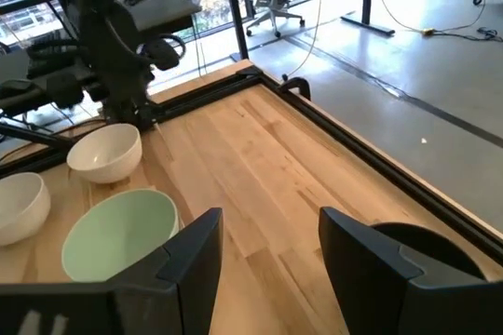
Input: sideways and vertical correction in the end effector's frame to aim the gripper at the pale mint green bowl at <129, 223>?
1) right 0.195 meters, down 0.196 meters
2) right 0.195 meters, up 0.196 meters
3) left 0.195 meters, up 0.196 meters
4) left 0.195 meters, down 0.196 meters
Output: 4
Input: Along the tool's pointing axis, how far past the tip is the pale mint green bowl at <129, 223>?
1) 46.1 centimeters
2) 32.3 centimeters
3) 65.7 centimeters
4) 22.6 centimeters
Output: 2
